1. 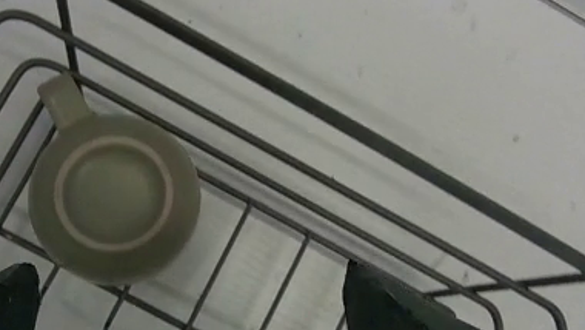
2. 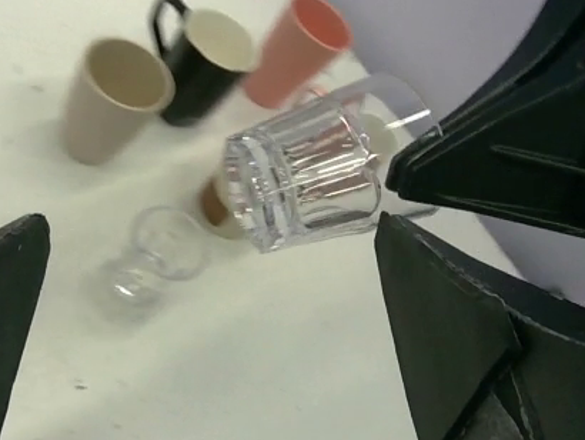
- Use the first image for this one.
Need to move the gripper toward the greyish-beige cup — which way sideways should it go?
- Left
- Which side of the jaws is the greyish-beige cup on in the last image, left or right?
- Left
